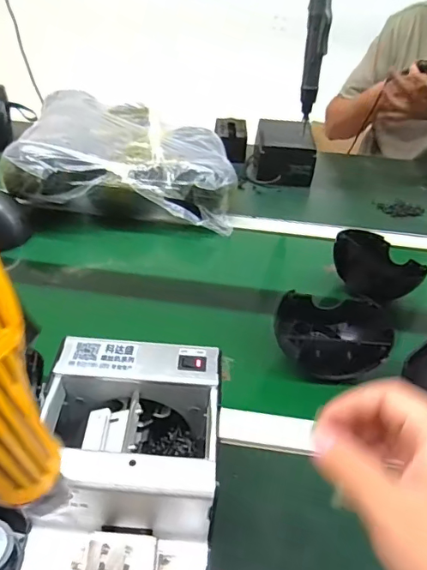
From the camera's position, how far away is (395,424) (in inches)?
10.95

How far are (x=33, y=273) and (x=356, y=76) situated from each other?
37.44 inches

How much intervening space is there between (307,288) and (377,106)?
1.412 feet

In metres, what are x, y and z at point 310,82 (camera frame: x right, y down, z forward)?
(0.179, -0.373, 0.925)

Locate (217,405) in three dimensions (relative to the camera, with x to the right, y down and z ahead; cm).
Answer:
(0.3, 8.6, 34.4)

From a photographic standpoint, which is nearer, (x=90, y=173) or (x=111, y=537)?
(x=111, y=537)

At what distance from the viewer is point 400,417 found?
0.278 meters

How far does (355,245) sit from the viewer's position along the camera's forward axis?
2.333 ft

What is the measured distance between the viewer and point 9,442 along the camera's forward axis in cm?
16.7

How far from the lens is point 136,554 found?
29.2 centimetres

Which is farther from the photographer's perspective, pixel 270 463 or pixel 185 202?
pixel 185 202

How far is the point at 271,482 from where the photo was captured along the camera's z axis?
1.409ft

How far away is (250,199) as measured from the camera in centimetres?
98.4

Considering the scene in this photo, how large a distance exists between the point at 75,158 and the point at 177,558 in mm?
642

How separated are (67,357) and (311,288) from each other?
0.897 meters

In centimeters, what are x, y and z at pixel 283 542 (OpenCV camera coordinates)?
(5.9, 21.7, 40.6)

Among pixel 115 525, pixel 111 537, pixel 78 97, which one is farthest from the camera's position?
pixel 78 97

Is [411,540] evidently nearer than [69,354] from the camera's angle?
Yes

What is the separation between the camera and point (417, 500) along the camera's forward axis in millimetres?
238

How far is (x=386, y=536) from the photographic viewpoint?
237 mm

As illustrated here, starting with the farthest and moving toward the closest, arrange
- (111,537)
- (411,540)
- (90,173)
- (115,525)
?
1. (90,173)
2. (115,525)
3. (111,537)
4. (411,540)

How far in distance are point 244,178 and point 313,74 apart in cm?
22.8

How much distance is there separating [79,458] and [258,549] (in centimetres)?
20.7
